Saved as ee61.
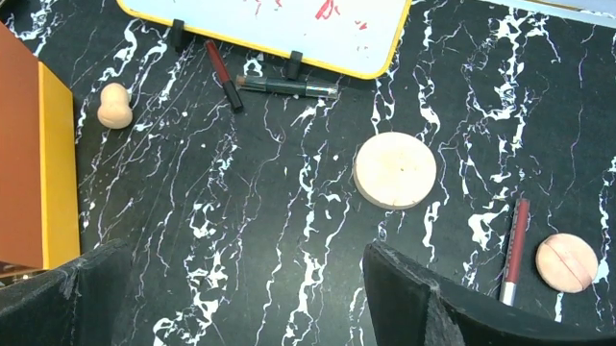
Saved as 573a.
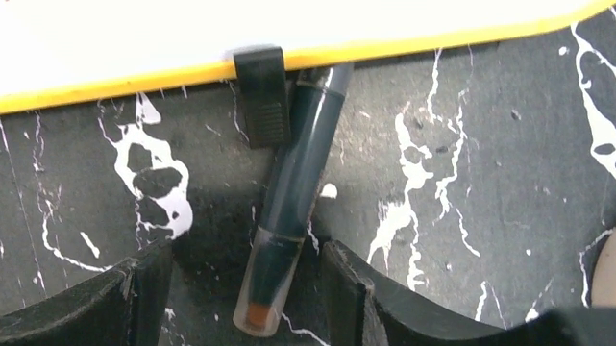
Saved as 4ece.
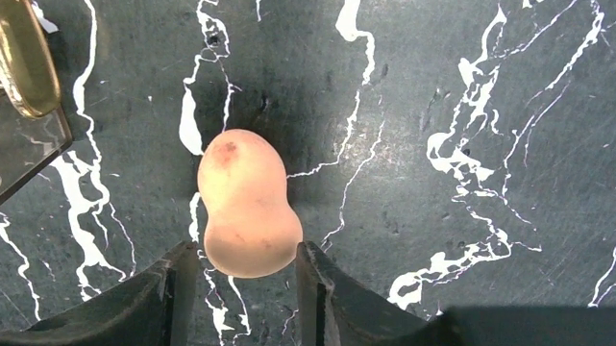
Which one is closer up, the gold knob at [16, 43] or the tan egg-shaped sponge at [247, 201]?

Between the tan egg-shaped sponge at [247, 201] and the gold knob at [16, 43], the nearer to the camera turns out to be the gold knob.

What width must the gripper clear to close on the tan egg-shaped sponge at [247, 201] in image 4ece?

For the tan egg-shaped sponge at [247, 201] in image 4ece, the width is 3.0 cm.

